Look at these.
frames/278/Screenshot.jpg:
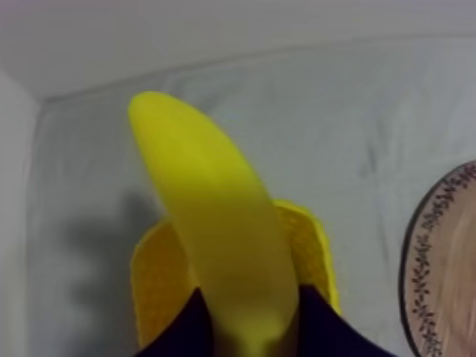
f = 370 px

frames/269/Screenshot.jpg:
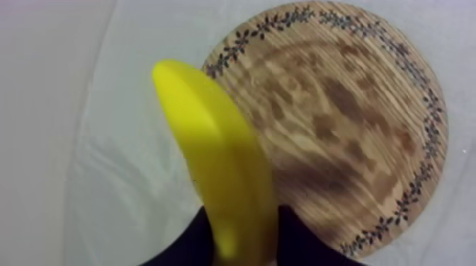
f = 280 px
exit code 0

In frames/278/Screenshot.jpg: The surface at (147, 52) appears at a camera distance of 47.2 centimetres.
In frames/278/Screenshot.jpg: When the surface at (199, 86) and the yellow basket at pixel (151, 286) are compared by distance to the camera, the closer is the yellow basket at pixel (151, 286).
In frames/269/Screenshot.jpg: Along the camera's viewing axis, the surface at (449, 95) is 25.2 centimetres out.
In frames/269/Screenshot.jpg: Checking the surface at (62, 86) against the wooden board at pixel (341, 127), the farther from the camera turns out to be the surface at (62, 86).
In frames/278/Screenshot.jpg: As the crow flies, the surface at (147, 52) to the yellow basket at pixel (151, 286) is 31.2 centimetres.
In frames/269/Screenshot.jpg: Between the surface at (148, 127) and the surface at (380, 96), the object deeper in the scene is the surface at (148, 127).
